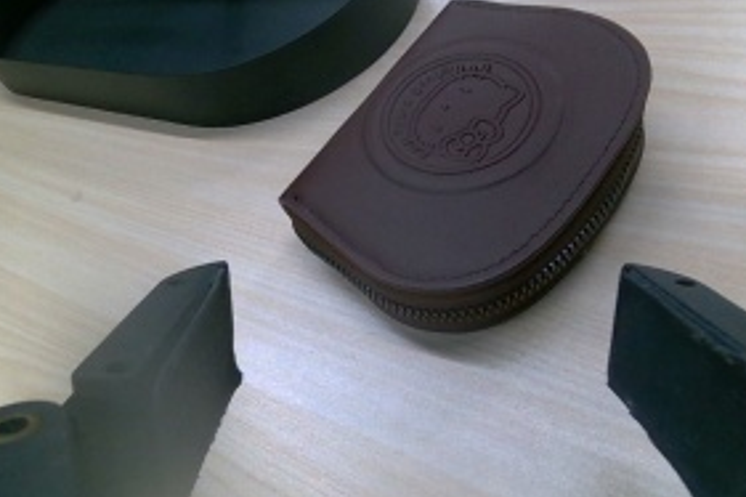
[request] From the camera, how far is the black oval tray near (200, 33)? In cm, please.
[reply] 30.8
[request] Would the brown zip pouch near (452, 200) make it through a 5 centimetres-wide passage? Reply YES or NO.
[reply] NO.
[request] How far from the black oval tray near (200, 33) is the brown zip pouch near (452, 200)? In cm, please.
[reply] 21.6
